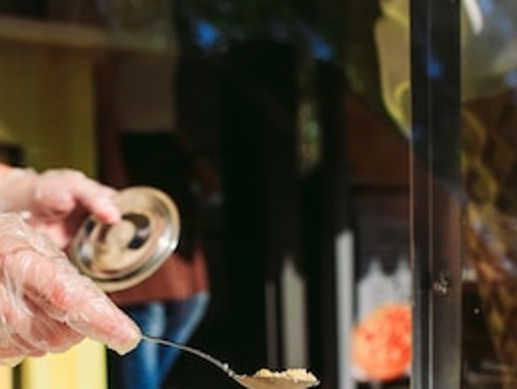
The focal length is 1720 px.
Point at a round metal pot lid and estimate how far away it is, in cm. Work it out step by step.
Position in the image: (127, 239)
Edges: (83, 273), (173, 203)
Size in pixels = √((173 - 83)² + (273 - 203)²) = 114 px
Actual size ≈ 8.8 cm
Distance from the camera = focal length · actual size / size in pixels = 1720 · 8.8 / 114 = 132.8 cm
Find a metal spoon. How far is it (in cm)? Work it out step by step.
Position in the image: (255, 379)
Edges: (143, 337), (317, 383)
Size in pixels = √((317 - 143)² + (383 - 337)²) = 180 px
Actual size ≈ 12.3 cm
Distance from the camera = focal length · actual size / size in pixels = 1720 · 12.3 / 180 = 117.5 cm
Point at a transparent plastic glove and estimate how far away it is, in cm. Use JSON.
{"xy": [3, 289], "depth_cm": 106.8}
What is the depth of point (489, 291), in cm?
139.0
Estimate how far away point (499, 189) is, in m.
1.417
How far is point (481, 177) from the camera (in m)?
1.400
